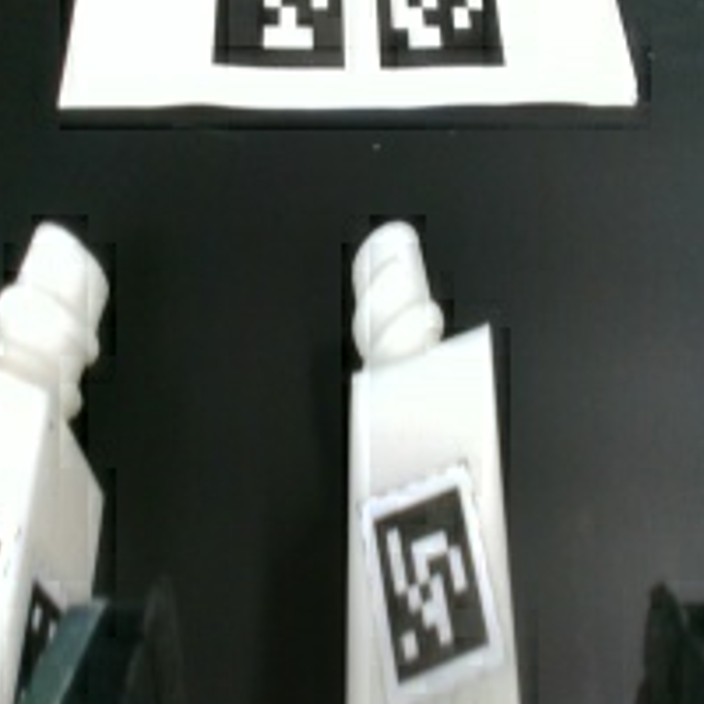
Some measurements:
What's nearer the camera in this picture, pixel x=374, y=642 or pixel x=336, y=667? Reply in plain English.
Of the two, pixel x=374, y=642 and pixel x=336, y=667, the one nearest the camera is pixel x=374, y=642.

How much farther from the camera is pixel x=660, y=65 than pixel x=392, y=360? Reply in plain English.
How much farther pixel x=660, y=65 is than pixel x=392, y=360 from the camera: 78mm.

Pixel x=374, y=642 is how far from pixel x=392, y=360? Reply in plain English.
Measured point to point, pixel x=392, y=360 and pixel x=374, y=642 are 38mm apart.

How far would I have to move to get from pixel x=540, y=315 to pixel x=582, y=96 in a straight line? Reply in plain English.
The distance separating pixel x=540, y=315 and pixel x=582, y=96 is roughly 60mm.

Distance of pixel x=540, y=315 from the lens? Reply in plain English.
The distance from the camera to pixel x=540, y=315 is 177mm.

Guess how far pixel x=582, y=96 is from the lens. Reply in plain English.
Pixel x=582, y=96 sits 205mm from the camera.

